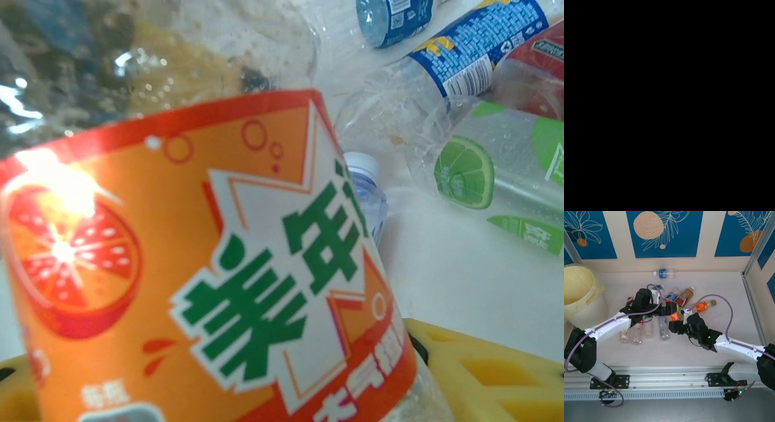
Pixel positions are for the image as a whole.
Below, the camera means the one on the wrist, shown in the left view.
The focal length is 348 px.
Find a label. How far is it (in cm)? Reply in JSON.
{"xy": [221, 281], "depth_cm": 4.5}
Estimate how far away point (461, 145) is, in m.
0.194
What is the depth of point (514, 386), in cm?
6.0
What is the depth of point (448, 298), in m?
0.213
